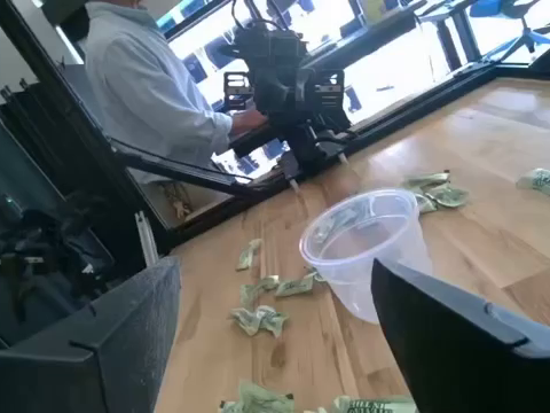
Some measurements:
Query: Find the real distance, not the image one, between the spot at (457,382) and the spot at (367,384). Report lengths in mm. Digits only.
Result: 239
Query: Find the real distance, not the image one, between the spot at (123,380) and the spot at (432,88). Report lengths in mm. Digits only.
Result: 811
Query: Find the real distance, not the image one, between the spot at (513,266) and the spot at (34,379). Report lengths in mm. Digits only.
Result: 358
Query: Camera-wise, the spot at (513,266) or the spot at (34,379), which is closer?
Result: spot at (34,379)
Query: please estimate depth for the spot at (432,88)
Report lengths in mm. Digits only.
Result: 756
